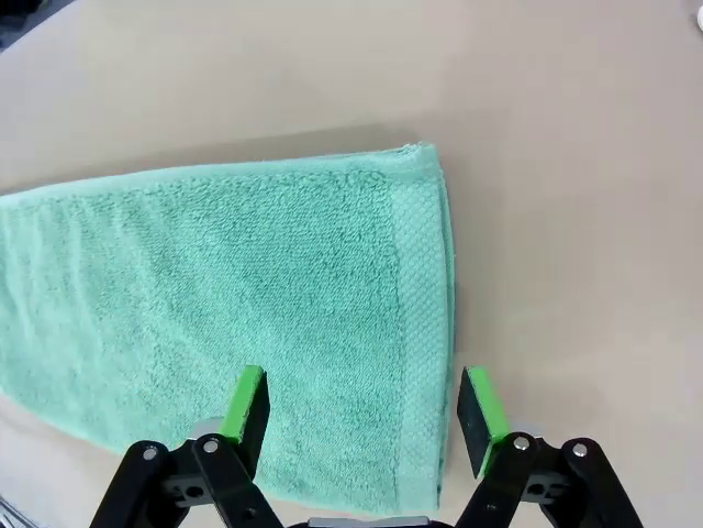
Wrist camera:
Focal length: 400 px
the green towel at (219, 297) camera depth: 168 millimeters
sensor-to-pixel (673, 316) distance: 133 millimeters
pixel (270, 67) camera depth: 141 millimeters
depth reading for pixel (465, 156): 137 millimeters
